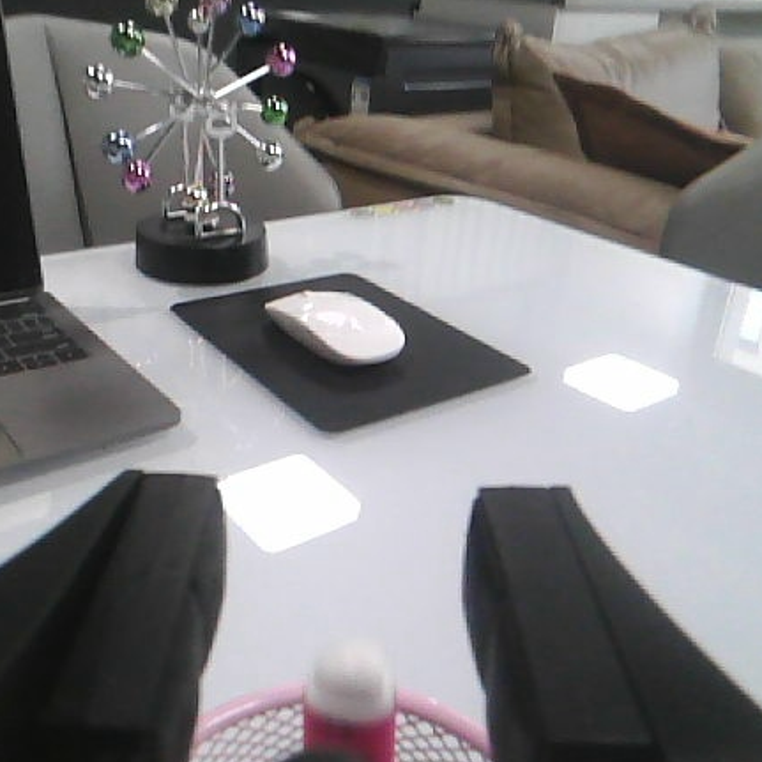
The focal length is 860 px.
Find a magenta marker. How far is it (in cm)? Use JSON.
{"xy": [350, 693], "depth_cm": 18.8}
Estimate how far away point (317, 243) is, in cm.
78.2
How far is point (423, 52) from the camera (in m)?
1.936
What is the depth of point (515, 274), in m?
0.744
